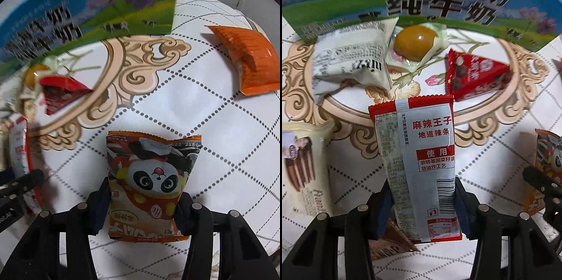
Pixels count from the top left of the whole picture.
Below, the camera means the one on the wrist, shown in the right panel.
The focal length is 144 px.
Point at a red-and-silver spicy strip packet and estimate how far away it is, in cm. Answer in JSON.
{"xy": [421, 162], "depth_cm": 9.1}
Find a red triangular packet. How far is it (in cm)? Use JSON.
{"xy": [474, 75], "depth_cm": 12.3}
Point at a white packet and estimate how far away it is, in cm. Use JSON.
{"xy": [349, 59], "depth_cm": 10.3}
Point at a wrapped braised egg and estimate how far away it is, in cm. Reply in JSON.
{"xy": [414, 43], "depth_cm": 11.6}
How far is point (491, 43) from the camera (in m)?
0.133
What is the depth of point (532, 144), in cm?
15.8
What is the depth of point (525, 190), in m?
0.158
